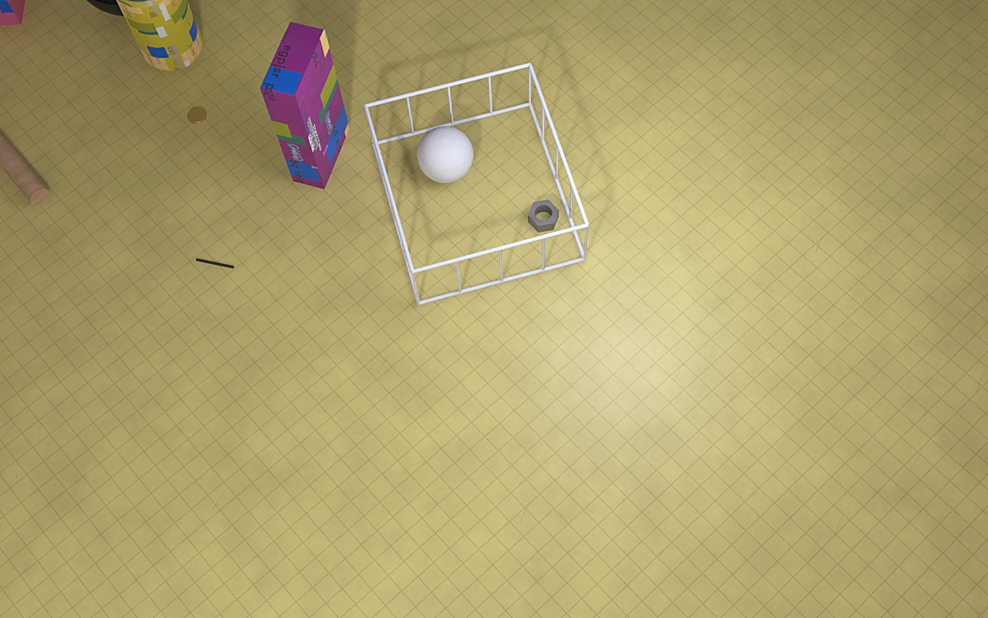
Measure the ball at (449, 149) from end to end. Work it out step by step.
Real size ≈ 6.5 cm
Endpoints: (425, 174), (465, 134)
Apparent size = √((465 − 425)² + (174 − 134)²) = 57 px
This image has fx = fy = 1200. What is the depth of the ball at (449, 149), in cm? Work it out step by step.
Depth = focal length × real size / apparent size = 1200 × 6.5 / 57 = 136.8 cm
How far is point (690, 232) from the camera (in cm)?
140.6
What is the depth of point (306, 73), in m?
1.28
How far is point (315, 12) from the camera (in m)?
1.55
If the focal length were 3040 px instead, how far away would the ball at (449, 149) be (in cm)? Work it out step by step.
Depth = focal length × real size / apparent size = 3040 × 6.5 / 57 = 346.7 cm
